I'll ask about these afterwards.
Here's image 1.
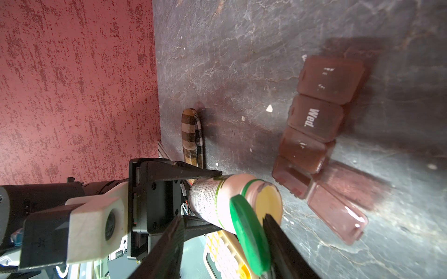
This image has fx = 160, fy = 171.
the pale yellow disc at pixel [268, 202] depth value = 12 cm
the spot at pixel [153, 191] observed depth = 18 cm
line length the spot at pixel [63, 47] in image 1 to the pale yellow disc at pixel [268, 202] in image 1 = 67 cm
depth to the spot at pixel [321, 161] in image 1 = 13 cm
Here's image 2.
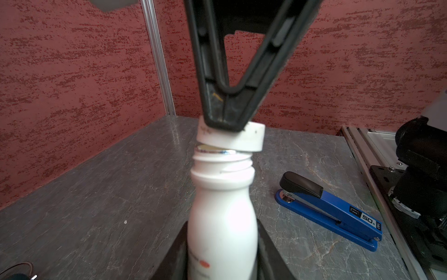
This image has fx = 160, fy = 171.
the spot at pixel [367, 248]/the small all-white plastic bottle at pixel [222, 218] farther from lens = the spot at pixel [367, 248]
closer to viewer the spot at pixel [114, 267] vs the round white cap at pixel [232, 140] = the round white cap at pixel [232, 140]
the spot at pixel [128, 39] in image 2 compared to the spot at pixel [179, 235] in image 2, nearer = the spot at pixel [179, 235] in image 2
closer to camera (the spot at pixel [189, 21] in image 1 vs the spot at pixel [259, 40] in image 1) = the spot at pixel [259, 40] in image 1
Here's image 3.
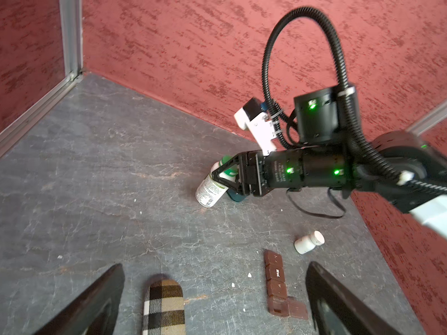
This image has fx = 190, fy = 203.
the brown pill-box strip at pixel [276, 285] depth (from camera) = 41 cm
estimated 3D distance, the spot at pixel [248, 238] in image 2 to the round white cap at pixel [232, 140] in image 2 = 4 cm
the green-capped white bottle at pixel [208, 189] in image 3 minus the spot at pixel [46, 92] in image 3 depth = -12 cm
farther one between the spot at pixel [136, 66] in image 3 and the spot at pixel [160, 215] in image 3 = the spot at pixel [136, 66] in image 3
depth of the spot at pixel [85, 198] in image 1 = 12 cm
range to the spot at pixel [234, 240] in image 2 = 6 cm
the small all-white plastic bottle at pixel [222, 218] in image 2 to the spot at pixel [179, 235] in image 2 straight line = 3 cm
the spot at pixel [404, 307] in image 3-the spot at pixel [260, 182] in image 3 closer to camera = the spot at pixel [260, 182] in image 3
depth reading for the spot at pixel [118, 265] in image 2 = 23 cm
